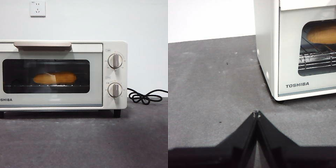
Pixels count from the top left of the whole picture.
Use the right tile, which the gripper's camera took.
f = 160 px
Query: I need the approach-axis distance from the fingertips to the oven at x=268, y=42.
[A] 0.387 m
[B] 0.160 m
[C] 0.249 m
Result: B
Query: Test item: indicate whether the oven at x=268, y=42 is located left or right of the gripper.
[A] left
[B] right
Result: B
